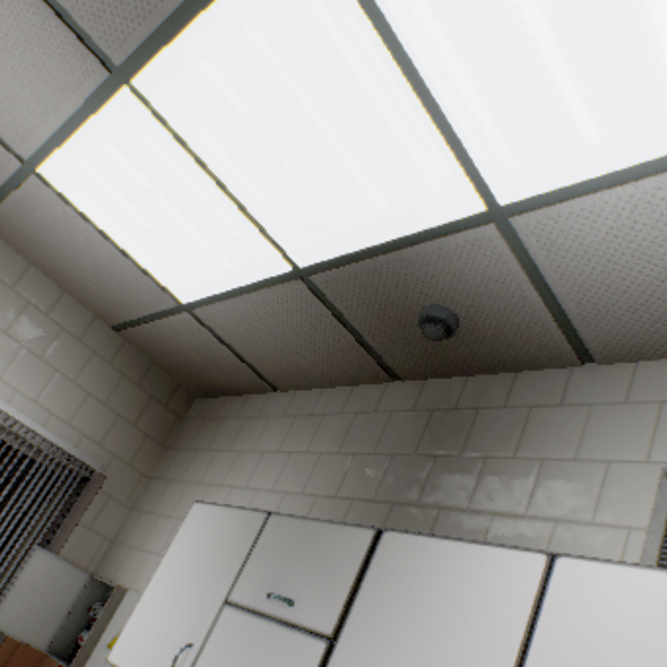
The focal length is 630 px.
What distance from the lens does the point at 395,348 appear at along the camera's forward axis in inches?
119

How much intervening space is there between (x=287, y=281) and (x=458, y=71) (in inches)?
52.9

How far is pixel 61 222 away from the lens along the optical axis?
3413 millimetres

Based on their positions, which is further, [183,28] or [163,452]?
[163,452]

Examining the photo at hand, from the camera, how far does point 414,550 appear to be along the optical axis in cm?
188

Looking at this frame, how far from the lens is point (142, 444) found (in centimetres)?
433

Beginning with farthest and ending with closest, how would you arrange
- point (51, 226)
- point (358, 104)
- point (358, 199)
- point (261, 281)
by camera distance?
point (51, 226), point (261, 281), point (358, 199), point (358, 104)

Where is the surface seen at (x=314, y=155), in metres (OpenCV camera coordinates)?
(-0.07, -0.59, 2.29)

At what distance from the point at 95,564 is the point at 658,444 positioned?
3.48 meters

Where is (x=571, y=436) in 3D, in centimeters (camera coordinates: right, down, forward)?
(89, 40, 234)

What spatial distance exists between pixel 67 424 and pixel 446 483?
263 cm

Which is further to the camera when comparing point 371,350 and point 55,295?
point 55,295

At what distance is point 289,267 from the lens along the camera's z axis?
287 cm

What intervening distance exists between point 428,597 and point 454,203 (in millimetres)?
1275

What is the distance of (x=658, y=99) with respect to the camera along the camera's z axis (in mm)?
1669

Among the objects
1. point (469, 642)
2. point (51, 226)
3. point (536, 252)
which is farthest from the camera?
point (51, 226)

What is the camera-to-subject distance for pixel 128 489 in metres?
4.21

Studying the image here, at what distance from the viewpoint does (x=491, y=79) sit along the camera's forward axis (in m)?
1.82

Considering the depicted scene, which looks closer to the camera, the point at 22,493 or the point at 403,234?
the point at 403,234

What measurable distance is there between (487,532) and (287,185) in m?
1.50

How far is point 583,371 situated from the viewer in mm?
2526

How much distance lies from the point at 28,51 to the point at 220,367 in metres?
2.03

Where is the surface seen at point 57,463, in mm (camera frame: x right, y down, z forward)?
(-1837, 883, 4060)
